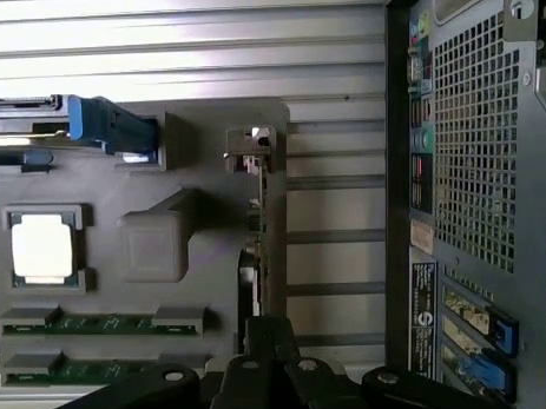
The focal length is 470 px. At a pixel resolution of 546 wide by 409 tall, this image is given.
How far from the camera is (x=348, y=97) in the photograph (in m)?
0.34

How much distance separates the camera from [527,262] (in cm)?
19.1

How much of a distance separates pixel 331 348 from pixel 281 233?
3.74 inches

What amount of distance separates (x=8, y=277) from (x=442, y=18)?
1.071 ft

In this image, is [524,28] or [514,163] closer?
[524,28]

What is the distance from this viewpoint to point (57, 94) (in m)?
0.17

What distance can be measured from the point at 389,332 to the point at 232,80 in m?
0.21

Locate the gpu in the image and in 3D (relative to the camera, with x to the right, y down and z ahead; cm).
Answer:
[257, 226], at (-0.9, 1.2, 25.7)

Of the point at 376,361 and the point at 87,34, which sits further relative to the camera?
the point at 376,361

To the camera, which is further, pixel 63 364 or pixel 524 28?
pixel 63 364

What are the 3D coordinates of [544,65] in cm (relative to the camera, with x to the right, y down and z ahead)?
(10.2, -5.2, 18.3)

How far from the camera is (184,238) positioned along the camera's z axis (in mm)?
197

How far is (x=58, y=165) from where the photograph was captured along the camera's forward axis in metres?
0.32

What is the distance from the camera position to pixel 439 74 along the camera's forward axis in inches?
10.63

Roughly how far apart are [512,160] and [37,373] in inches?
12.58

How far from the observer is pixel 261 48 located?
0.33m

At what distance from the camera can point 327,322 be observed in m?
0.35

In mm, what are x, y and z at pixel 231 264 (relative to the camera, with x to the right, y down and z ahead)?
(-30, 44, 336)
